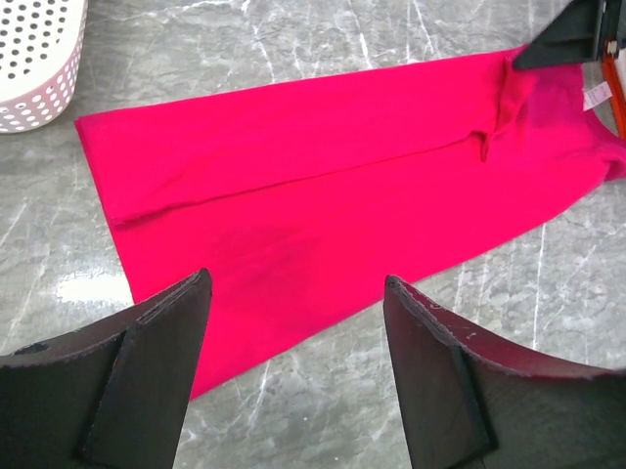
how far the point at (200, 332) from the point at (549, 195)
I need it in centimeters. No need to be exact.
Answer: 47
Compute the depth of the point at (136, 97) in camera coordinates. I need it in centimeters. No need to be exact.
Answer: 36
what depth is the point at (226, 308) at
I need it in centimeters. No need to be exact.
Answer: 33
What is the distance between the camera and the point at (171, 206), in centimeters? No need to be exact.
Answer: 34
